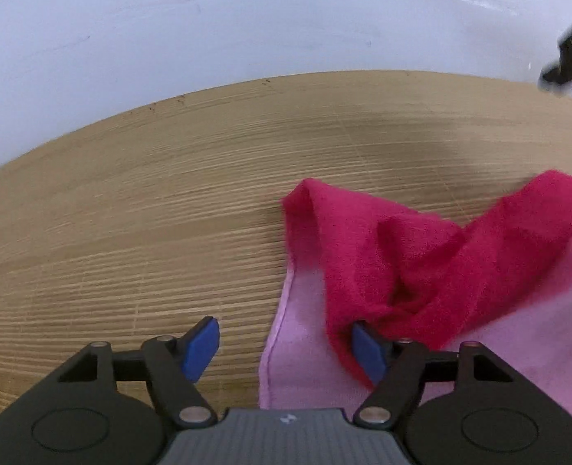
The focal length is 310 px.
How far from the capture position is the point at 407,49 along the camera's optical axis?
43.1 cm

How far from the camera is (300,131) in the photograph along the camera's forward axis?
349mm

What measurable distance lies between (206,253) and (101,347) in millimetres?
155

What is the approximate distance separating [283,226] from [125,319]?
5.67 inches

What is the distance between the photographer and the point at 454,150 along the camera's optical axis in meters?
0.30

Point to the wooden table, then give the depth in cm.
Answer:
(122, 207), 29.3 cm

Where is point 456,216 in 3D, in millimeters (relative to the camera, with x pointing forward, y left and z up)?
(238, -146, 16)

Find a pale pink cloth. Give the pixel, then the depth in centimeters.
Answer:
(533, 350), 14.1 centimeters

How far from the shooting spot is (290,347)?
17.6cm

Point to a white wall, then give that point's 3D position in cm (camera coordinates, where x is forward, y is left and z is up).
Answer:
(245, 22), at (38.2, 6.0, 31.5)

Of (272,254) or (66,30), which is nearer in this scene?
(272,254)

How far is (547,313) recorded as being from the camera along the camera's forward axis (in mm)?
149

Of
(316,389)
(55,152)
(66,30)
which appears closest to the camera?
(316,389)

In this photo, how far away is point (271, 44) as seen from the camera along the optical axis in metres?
0.41

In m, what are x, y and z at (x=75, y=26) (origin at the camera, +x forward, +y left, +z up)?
(0.316, 0.328, 0.330)

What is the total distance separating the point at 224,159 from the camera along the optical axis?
326 mm

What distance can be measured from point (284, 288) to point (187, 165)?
0.20 meters

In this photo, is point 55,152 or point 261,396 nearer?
point 261,396

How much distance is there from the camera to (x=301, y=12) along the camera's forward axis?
379 millimetres

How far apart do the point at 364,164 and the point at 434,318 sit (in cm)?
18.5

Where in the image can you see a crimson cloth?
(451, 256)
